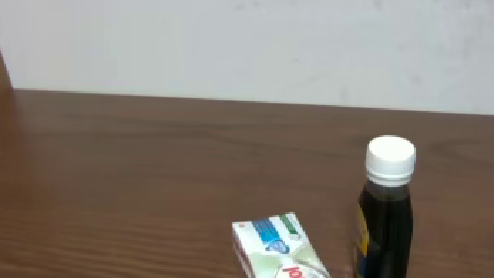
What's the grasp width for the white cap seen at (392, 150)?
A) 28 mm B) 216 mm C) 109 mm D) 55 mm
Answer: A
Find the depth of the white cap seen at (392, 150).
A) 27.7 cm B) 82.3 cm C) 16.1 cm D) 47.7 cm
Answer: A
